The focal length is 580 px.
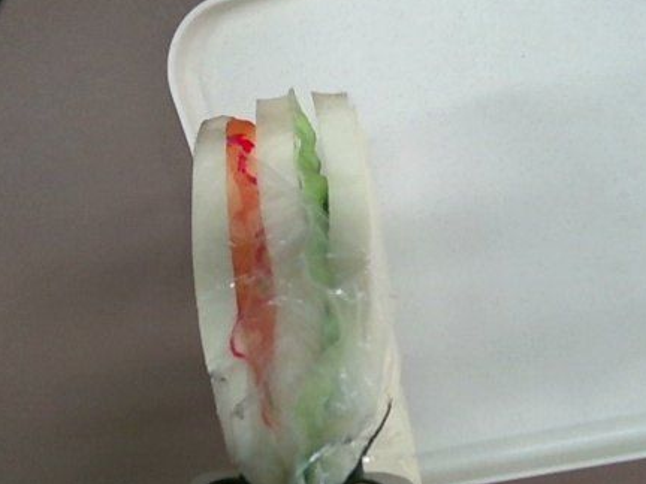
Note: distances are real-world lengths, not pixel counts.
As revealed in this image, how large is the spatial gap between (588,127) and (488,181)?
50mm

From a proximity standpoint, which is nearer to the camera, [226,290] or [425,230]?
[226,290]

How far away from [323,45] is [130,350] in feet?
0.636

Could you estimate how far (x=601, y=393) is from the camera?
286 mm

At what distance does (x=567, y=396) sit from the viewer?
0.290m

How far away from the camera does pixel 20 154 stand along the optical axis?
1.007 ft

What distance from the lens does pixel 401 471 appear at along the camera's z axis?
0.132 metres

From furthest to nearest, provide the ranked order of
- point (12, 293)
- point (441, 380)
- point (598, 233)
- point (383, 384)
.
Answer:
point (12, 293) > point (441, 380) > point (598, 233) > point (383, 384)

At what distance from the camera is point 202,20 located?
0.884 ft

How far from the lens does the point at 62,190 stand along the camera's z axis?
30.8 cm

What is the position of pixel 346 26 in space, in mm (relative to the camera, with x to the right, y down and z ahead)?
(11, -96, 261)

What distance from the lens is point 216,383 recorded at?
5.04 inches

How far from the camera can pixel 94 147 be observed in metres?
0.299

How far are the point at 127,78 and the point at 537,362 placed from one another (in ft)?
0.810

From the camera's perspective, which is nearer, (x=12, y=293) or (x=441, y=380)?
(x=441, y=380)

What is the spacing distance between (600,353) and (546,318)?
33 mm

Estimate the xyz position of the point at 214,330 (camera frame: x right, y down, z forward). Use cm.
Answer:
(-2.4, 2.0, 13.3)
